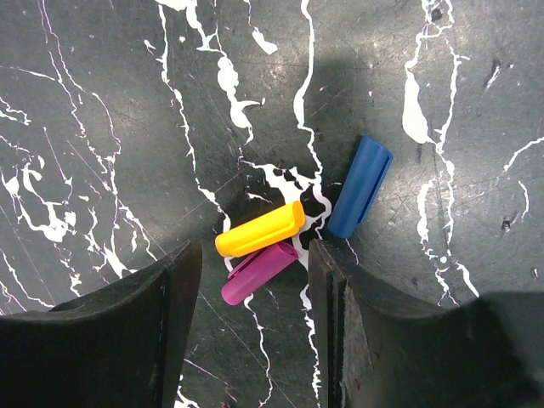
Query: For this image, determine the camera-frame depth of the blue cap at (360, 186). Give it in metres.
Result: 0.131 metres.
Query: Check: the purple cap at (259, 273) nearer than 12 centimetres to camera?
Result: No.
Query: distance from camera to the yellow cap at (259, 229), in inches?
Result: 5.6 inches.
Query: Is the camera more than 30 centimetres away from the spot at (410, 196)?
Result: No.
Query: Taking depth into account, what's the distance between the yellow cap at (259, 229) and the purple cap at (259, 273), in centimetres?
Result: 2.2 centimetres.
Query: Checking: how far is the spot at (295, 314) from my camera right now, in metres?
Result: 0.167 metres.
